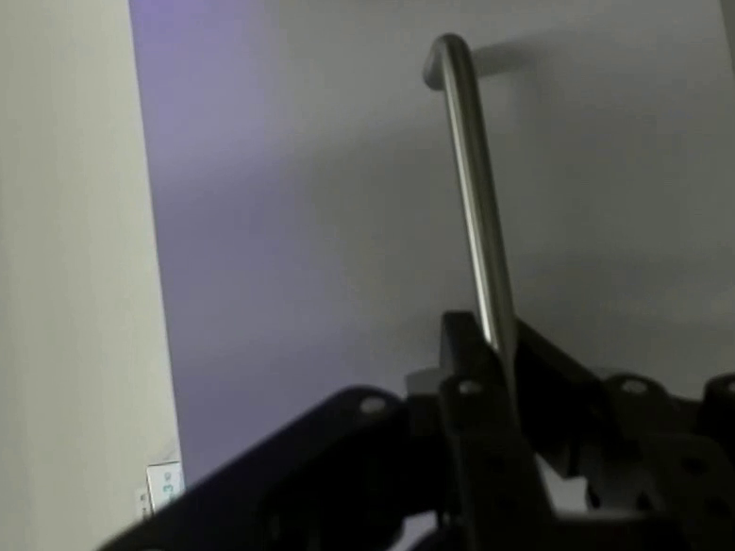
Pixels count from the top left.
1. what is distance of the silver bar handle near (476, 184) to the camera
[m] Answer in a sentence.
The silver bar handle near (476, 184) has a depth from the camera of 0.160 m.
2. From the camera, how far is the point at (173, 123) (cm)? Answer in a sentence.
The camera sees the point at (173, 123) at a depth of 17.8 cm.
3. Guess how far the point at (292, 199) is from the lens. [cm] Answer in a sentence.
The point at (292, 199) is at a depth of 17.9 cm.
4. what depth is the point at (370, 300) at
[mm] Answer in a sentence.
The distance between the lens and the point at (370, 300) is 177 mm.
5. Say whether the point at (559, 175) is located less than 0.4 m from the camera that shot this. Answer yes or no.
Yes.
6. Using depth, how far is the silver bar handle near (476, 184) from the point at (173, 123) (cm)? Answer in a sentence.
The straight-line distance between the silver bar handle near (476, 184) and the point at (173, 123) is 8.0 cm.
